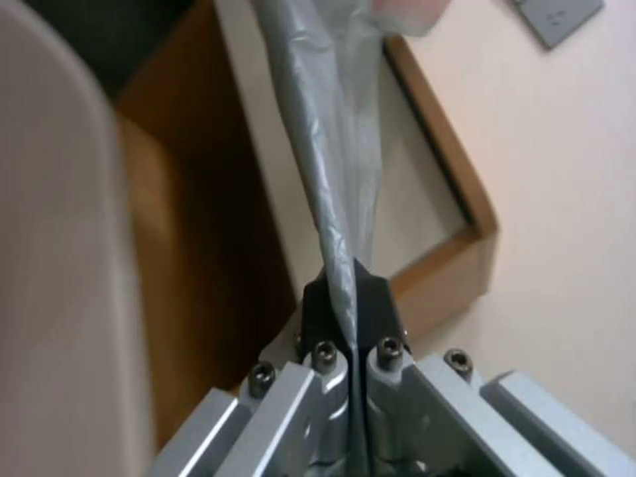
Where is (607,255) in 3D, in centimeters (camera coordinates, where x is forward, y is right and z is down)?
(45.6, 42.1, 1.6)

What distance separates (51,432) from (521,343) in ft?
1.812

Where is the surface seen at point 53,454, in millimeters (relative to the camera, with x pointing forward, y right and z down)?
(136, -111, 69)

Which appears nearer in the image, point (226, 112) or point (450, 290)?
point (450, 290)

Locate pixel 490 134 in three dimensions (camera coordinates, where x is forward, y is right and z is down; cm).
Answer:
(55.0, 30.2, -13.7)

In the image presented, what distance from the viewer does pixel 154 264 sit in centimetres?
44.3

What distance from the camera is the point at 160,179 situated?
1.703ft

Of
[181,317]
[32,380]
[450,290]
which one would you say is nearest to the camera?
[32,380]

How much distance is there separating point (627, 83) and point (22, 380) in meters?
0.728

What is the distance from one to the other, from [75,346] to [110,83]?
0.548 metres

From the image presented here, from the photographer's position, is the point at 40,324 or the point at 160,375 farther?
the point at 160,375

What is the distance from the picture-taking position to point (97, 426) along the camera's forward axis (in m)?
0.128

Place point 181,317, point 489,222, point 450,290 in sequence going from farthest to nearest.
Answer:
point 181,317 > point 450,290 > point 489,222

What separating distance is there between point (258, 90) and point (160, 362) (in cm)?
26.9

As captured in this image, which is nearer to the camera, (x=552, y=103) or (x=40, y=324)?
(x=40, y=324)

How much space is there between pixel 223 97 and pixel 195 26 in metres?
0.104

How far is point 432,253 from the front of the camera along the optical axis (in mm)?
245

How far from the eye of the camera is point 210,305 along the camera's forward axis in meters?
0.505

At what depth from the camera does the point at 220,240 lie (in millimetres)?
593

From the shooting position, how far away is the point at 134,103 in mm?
487

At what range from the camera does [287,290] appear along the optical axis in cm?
64.3

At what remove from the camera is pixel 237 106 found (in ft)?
1.823

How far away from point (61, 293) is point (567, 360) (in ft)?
1.916
